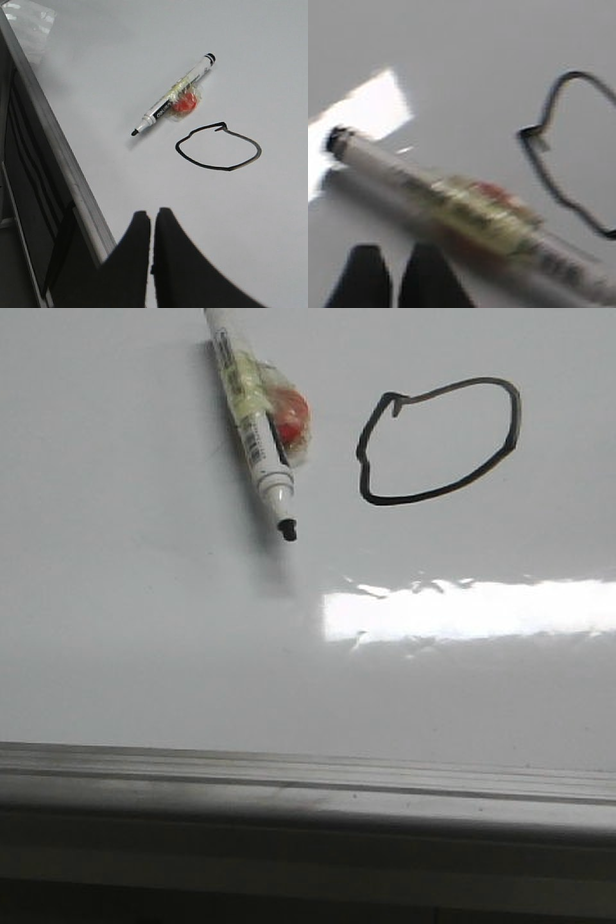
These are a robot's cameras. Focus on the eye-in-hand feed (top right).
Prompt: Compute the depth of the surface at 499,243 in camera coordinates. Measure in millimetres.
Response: 280 mm

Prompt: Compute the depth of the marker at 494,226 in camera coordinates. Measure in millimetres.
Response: 280 mm

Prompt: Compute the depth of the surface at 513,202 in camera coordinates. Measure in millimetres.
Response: 308 mm

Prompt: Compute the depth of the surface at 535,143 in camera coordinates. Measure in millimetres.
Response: 336 mm

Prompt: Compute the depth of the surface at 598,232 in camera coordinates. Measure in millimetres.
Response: 319 mm

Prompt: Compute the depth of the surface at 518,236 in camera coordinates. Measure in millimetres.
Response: 280 mm

